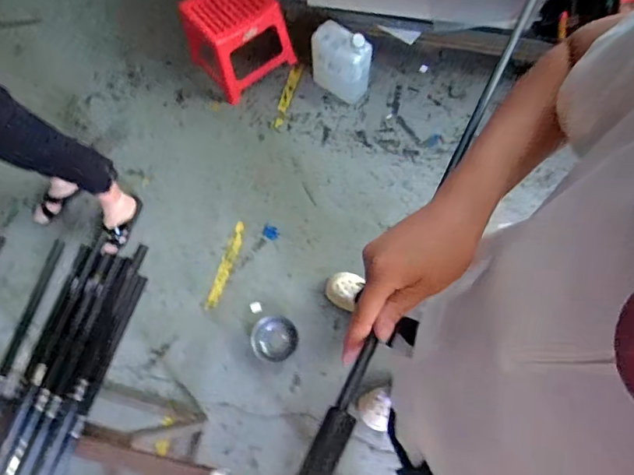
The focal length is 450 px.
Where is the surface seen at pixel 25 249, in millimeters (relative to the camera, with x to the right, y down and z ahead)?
(-1108, 46, 1692)

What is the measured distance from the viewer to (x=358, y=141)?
1.527 meters

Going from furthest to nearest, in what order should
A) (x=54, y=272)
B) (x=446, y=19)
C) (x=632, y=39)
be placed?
(x=54, y=272), (x=446, y=19), (x=632, y=39)

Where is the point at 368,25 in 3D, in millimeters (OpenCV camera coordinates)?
(165, -686, 1440)

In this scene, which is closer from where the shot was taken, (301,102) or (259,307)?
(259,307)

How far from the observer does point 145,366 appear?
131.5 cm

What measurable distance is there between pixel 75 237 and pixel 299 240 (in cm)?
78.2

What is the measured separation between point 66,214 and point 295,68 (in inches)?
36.39

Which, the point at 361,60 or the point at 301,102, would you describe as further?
the point at 301,102

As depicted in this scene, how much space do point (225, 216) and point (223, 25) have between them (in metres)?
0.607

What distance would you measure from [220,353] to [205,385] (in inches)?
3.93

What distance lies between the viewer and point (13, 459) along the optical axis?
2.528ft

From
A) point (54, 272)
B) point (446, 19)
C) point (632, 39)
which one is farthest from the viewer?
point (54, 272)

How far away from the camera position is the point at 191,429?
1.170m

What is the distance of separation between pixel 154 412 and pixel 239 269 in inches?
19.34

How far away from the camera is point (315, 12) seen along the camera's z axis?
4.653 feet

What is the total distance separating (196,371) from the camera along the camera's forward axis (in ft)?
4.373

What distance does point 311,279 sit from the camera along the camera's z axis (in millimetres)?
1409

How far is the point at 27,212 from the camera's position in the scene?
1647 mm

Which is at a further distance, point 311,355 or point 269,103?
point 269,103

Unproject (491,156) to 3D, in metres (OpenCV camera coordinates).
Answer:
(0.145, -0.067, 0.372)

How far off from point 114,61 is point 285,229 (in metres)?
0.996

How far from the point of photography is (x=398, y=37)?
4.811ft
